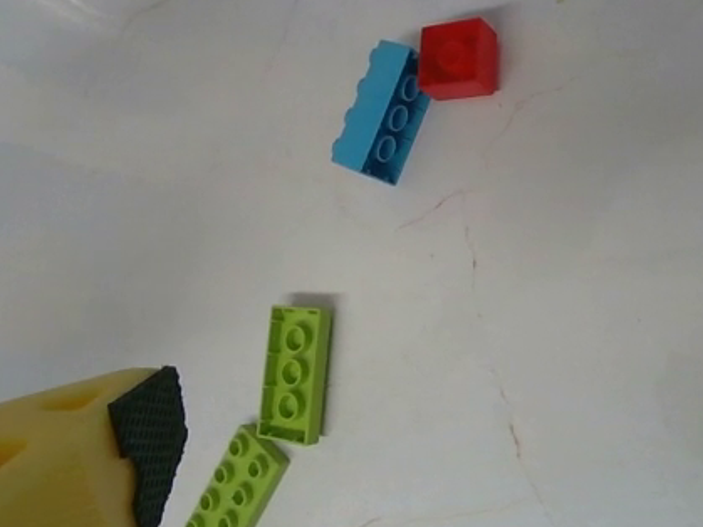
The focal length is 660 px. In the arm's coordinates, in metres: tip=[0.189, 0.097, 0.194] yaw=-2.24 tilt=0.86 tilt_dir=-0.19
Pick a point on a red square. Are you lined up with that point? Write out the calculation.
Red square: at (458, 57)
Spot straight below the gripper: (673, 372)
Error right in the picture ≈ -0.079 m
Error up in the picture ≈ 0.137 m
Picture right, in the arm's axes = (cos(yaw), sin(yaw)) = (cos(-2.24), sin(-2.24)) = (-0.620, -0.784)
Picture up, in the arm's axes = (-sin(yaw), cos(yaw)) = (0.784, -0.620)
Move = error right × picture right + error up × picture up = -0.079 × (-0.620, -0.784) + 0.137 × (0.784, -0.620) = (0.156, -0.023) m
Target = tip + move = (0.189, 0.097) + (0.156, -0.023) = (0.345, 0.074) m
Distance to move = √(0.156² + (-0.023)²) = 0.158 m
Lined up (within 0.02 m)? 0.158 ≥ 0.02, so no
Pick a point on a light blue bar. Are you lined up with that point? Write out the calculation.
Light blue bar: at (381, 111)
Spot straight below the gripper: (673, 372)
Error right in the picture ≈ -0.115 m
Error up in the picture ≈ 0.114 m
Picture right, in the arm's axes = (cos(yaw), sin(yaw)) = (cos(-2.24), sin(-2.24)) = (-0.620, -0.784)
Picture up, in the arm's axes = (-sin(yaw), cos(yaw)) = (0.784, -0.620)
Move = error right × picture right + error up × picture up = -0.115 × (-0.620, -0.784) + 0.114 × (0.784, -0.620) = (0.161, 0.019) m
Target = tip + move = (0.189, 0.097) + (0.161, 0.019) = (0.350, 0.116) m
Distance to move = √(0.161² + 0.019²) = 0.162 m
Lined up (within 0.02 m)? 0.162 ≥ 0.02, so no
